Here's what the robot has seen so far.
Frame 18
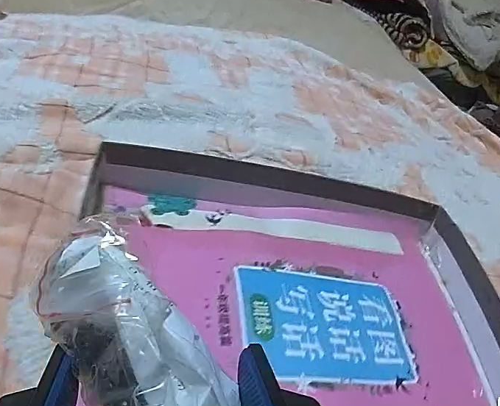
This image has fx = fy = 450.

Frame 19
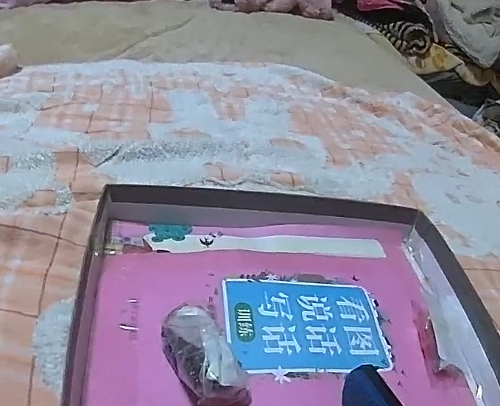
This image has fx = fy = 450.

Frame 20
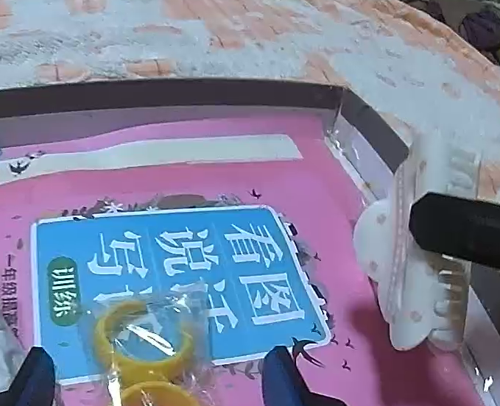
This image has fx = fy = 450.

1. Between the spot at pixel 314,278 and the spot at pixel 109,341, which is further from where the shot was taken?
spot at pixel 314,278
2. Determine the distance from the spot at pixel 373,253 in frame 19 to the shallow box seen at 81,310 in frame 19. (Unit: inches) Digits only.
10.7
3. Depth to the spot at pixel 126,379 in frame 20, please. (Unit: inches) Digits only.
5.5
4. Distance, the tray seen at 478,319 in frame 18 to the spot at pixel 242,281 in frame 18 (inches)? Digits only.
7.8
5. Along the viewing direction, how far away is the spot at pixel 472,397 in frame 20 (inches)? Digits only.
7.2
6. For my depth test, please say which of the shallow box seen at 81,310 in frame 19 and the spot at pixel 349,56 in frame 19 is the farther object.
spot at pixel 349,56 in frame 19
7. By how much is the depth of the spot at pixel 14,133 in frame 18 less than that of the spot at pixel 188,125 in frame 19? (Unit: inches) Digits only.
9.4
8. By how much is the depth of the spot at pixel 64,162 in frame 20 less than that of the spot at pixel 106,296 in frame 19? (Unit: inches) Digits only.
3.0
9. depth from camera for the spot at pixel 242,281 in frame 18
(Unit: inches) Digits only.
11.2
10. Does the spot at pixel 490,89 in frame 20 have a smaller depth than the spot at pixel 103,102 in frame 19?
Yep
